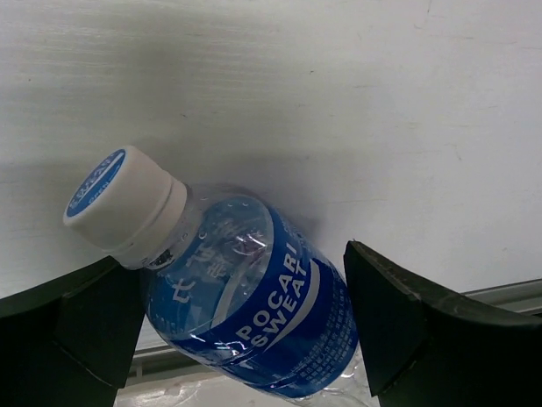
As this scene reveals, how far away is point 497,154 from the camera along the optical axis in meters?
0.176

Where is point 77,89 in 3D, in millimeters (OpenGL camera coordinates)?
(-61, 36, -107)

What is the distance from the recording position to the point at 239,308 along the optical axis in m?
0.100

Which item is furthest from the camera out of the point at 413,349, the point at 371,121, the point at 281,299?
the point at 371,121

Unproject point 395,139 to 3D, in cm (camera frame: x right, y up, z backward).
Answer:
(5.4, 2.8, -15.3)

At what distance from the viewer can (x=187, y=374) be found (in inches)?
8.47

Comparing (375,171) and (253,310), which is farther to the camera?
(375,171)

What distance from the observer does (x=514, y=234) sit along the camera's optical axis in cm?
22.4

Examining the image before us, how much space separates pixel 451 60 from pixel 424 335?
112 millimetres

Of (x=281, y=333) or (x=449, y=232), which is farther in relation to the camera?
(x=449, y=232)

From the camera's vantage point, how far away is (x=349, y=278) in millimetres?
142

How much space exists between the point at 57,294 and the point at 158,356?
13.7 centimetres

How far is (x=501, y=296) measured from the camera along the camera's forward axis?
27.2 centimetres

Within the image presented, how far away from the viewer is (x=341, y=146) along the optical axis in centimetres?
14.7

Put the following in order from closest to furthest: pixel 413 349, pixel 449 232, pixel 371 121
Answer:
pixel 413 349 < pixel 371 121 < pixel 449 232

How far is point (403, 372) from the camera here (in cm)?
8.7

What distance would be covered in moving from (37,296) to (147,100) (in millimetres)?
68

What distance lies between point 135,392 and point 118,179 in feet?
0.577

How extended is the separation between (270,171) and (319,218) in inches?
1.54

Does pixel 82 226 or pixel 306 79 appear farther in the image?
pixel 306 79

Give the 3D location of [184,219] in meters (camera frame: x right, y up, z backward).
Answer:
(-0.026, -0.005, -0.105)

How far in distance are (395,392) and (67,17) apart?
0.455ft

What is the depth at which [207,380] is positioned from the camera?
0.716ft
